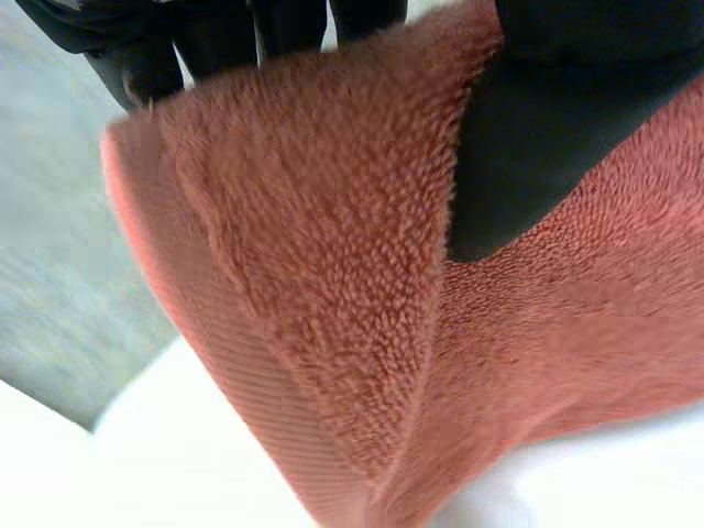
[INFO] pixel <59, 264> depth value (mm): 559
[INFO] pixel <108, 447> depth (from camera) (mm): 544
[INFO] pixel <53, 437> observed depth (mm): 534
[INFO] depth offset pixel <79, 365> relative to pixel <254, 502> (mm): 256
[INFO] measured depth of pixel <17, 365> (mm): 565
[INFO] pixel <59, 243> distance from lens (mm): 553
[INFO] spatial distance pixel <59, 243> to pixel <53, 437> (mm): 244
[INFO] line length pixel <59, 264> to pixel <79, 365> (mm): 148
